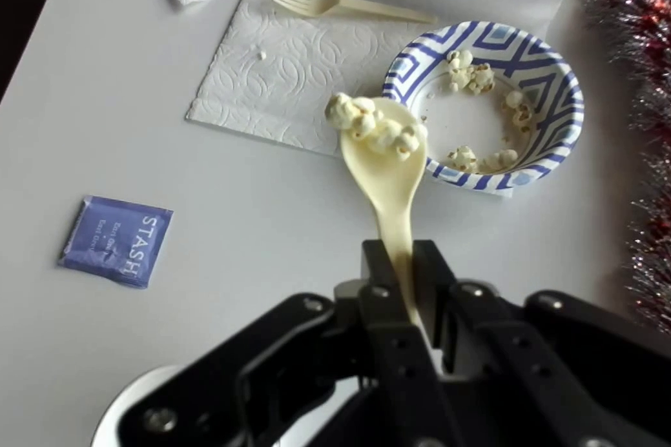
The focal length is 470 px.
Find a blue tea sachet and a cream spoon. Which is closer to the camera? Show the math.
Blue tea sachet: pixel (115, 240), depth ≈ 37.1 cm
Cream spoon: pixel (393, 182), depth ≈ 17.6 cm
Comparison: 17.6 < 37.1
Closer to the camera: cream spoon
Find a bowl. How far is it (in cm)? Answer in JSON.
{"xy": [570, 112], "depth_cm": 34.9}
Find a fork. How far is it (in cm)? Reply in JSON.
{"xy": [377, 9], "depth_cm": 43.1}
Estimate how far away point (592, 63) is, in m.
0.403
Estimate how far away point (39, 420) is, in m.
0.333
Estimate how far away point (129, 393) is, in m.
0.226
